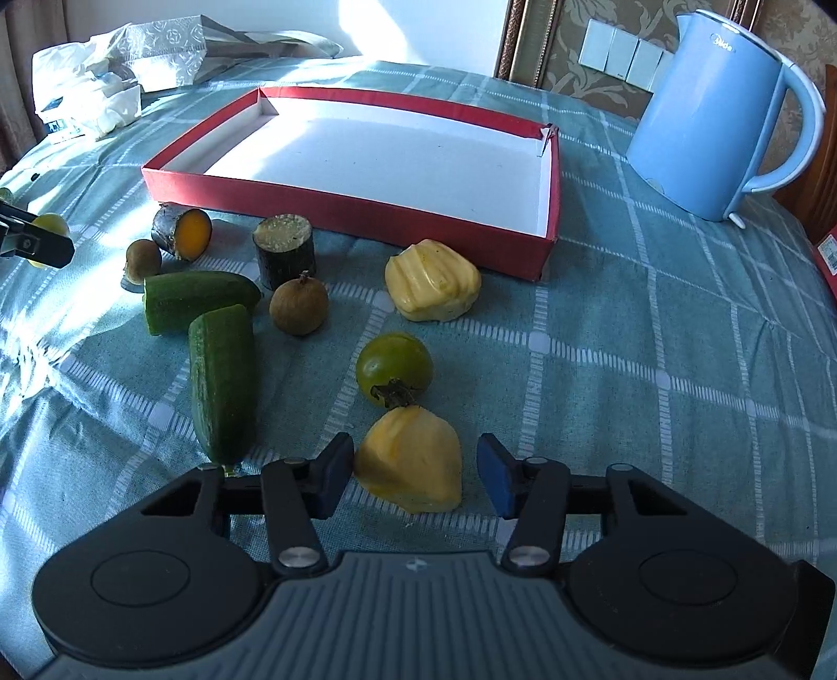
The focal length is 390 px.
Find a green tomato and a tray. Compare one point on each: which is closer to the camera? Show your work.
Green tomato: pixel (394, 366), depth ≈ 16.5 cm
Tray: pixel (340, 210), depth ≈ 22.4 cm
Depths: 16.5 < 22.4
Closer to the camera: green tomato
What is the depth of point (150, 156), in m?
0.305
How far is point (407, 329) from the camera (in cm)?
21.1
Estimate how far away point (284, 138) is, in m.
0.317
